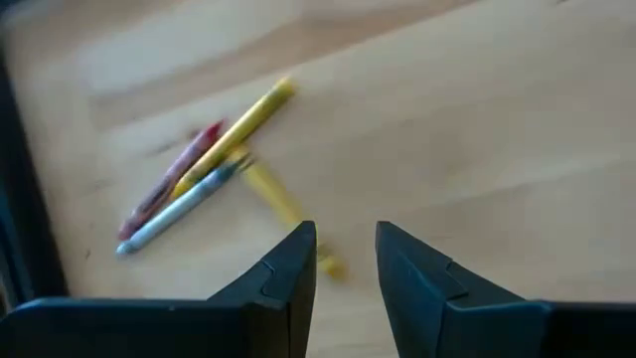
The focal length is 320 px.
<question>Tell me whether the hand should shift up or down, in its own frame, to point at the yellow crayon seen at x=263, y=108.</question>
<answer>The gripper should go up.</answer>
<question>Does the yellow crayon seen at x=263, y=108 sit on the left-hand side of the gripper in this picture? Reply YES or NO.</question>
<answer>YES</answer>
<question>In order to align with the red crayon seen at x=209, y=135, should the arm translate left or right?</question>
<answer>Pretty sure it's left.</answer>
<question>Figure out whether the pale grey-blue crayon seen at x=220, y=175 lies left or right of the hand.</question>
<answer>That's left.</answer>
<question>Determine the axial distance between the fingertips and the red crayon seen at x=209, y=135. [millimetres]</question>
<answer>77 mm from the fingertips.</answer>
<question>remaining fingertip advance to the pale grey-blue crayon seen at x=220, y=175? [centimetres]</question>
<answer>It's 7.0 cm.</answer>
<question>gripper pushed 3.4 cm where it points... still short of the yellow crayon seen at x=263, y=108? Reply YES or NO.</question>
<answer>YES</answer>
